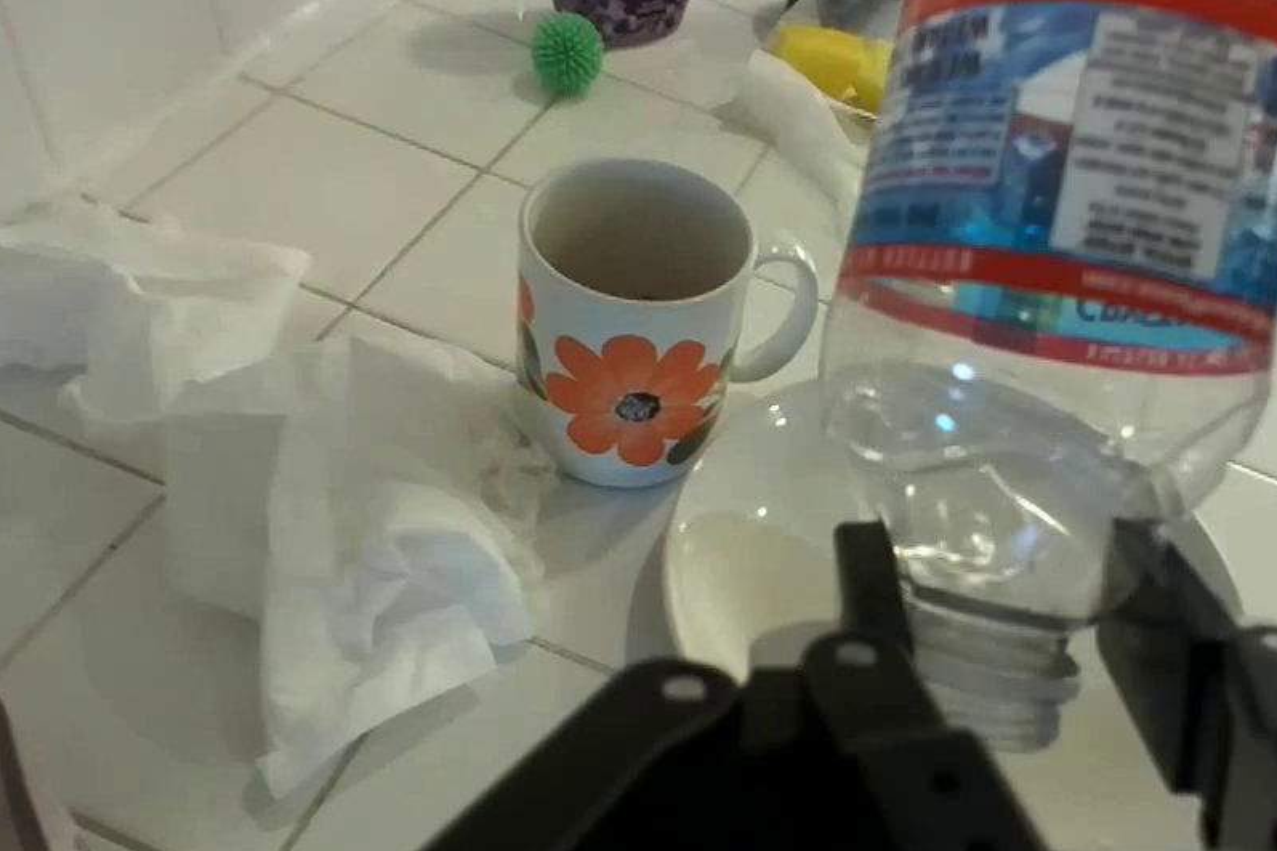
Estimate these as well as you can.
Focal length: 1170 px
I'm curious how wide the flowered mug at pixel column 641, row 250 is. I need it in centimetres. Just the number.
11.3

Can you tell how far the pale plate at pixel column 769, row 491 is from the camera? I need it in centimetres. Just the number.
45.4

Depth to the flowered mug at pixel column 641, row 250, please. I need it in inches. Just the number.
17.3

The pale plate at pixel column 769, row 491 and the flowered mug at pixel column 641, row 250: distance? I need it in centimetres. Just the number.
10.3

